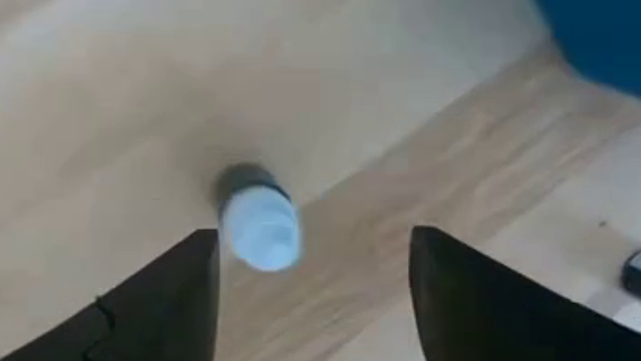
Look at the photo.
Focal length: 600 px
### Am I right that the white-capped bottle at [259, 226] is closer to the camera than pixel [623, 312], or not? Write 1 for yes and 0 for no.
1

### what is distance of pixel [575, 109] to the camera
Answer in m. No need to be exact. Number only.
0.20

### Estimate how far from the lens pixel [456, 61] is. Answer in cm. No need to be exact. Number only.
18

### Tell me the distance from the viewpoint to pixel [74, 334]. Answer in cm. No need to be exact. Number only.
7

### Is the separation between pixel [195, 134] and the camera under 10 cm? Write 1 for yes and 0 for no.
0

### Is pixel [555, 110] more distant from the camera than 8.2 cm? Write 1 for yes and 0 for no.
1

